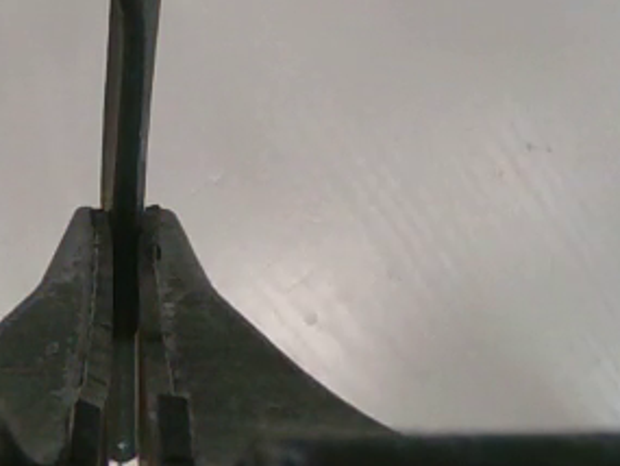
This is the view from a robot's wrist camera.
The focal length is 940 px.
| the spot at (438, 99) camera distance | 25cm |
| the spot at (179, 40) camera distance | 24cm |
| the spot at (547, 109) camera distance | 26cm |
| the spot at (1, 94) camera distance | 23cm |
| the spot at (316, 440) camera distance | 4cm |
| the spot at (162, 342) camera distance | 9cm |
